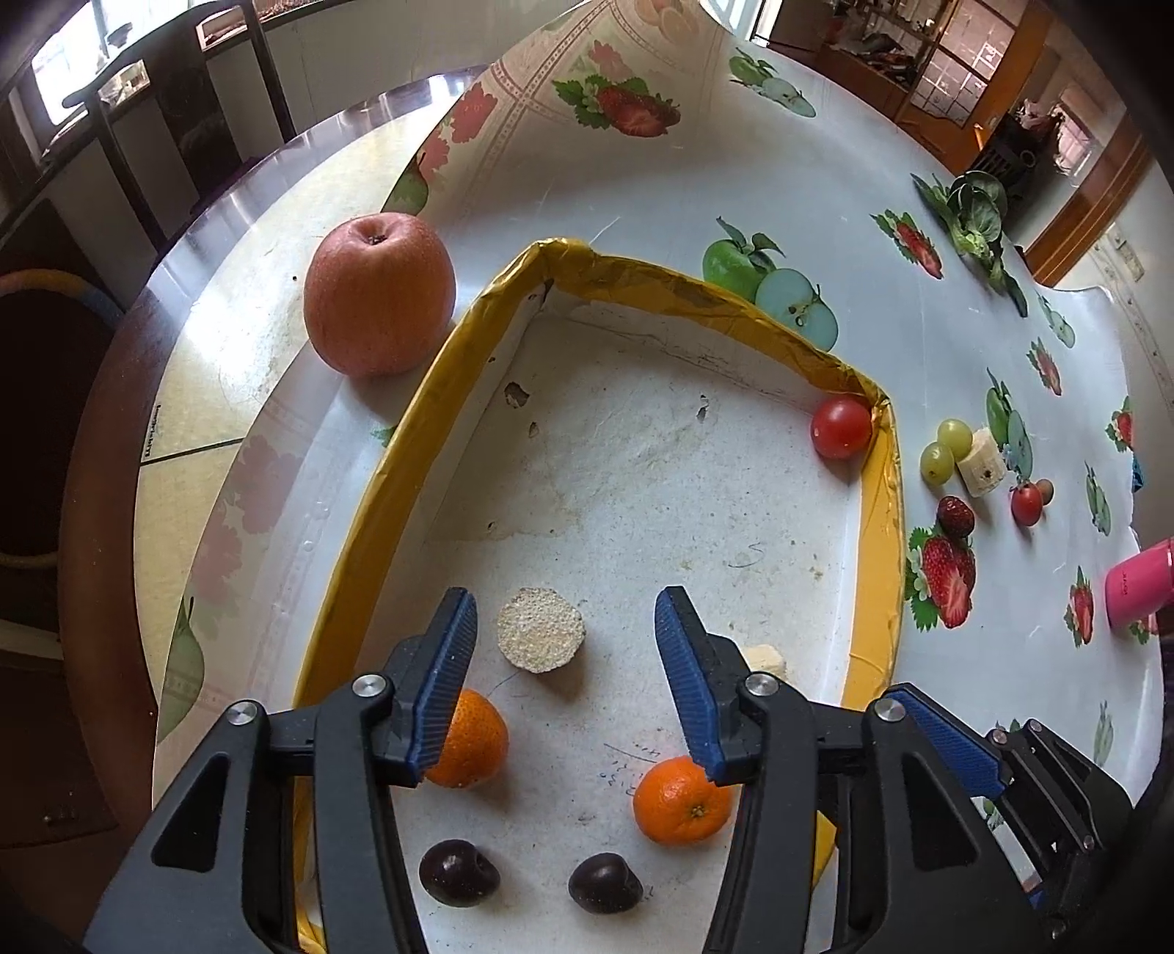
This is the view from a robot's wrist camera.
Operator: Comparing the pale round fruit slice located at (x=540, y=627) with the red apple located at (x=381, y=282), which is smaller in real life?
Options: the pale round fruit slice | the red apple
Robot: the pale round fruit slice
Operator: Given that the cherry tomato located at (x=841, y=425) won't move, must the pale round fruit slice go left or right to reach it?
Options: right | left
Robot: right
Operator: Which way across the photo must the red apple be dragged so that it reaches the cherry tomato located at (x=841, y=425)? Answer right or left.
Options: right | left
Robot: right
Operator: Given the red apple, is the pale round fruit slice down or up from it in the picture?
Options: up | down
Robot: down
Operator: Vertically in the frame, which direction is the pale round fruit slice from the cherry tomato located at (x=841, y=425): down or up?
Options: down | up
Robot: down
